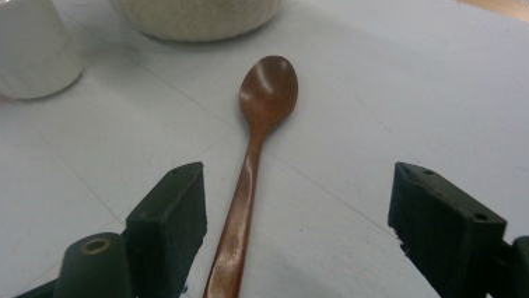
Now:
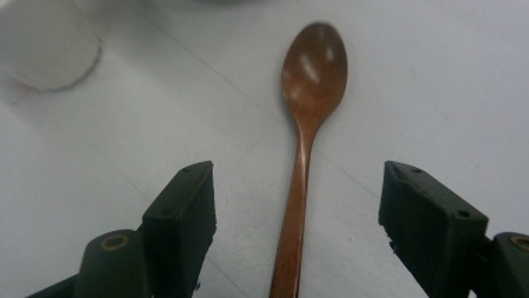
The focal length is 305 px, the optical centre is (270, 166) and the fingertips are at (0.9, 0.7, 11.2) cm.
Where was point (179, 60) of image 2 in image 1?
[151, 85]
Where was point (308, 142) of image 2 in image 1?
[259, 144]
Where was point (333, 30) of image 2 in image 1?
[286, 60]
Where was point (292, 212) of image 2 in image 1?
[237, 203]
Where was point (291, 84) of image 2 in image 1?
[248, 99]
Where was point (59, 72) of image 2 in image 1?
[37, 80]
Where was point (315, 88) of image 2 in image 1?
[269, 103]
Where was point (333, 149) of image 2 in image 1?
[285, 151]
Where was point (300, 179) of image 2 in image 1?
[247, 174]
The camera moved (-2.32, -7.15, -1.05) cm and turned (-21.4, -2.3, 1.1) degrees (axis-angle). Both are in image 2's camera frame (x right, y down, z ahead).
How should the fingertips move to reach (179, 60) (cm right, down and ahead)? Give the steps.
Same point in image 1: (151, 85)
Lens distortion: small
With the camera's turn undone = (151, 85) rotated by (21.4, 2.3, -1.1) degrees = (140, -52)
Shift in y = -52 − 60 = -112 px
Pixels from centre = -52 − 166 = -218 px
Depth = (focal length × move down − pixels from centre × move ahead) ÷ shift = (305 × (-7.15) − (-218) × (-1.05)) ÷ (-112) = (-2180.75 − 228.9) ÷ (-112) = -2409.65 ÷ (-112) = 21.5 cm
Right of the camera = (x − centre x) × depth ÷ focal length = (179 − 270) × 21.5 ÷ 305 = -6.4 cm
Down from the camera = (y − centre y) × depth ÷ focal length = (60 − 166) × 21.5 ÷ 305 = -7.5 cm
Offset = (right, down, depth) − fingertips = (-6.4, -7.5, 21.5) − (0.9, 0.7, 11.2) = (-7.3, -8.2, 10.3) cm
Is that point where the fingertips would close? no
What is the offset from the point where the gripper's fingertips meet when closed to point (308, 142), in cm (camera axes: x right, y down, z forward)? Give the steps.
Same point in image 1: (259, 144)
Lens distortion: small
With the camera's turn undone = (259, 144) rotated by (21.4, 2.3, -1.1) degrees = (269, 21)
Shift in y = 21 − 142 = -121 px
Pixels from centre = 21 − 166 = -145 px
Depth = (focal length × move down − pixels from centre × move ahead) ÷ shift = (305 × (-7.15) − (-145) × (-1.05)) ÷ (-121) = (-2180.75 − 152.25) ÷ (-121) = -2333 ÷ (-121) = 19.3 cm
Right of the camera = (x − centre x) × depth ÷ focal length = (308 − 270) × 19.3 ÷ 305 = 2.4 cm
Down from the camera = (y − centre y) × depth ÷ focal length = (142 − 166) × 19.3 ÷ 305 = -1.5 cm
Offset = (right, down, depth) − fingertips = (2.4, -1.5, 19.3) − (0.9, 0.7, 11.2) = (1.5, -2.2, 8.1) cm
Is that point where the fingertips would close? no
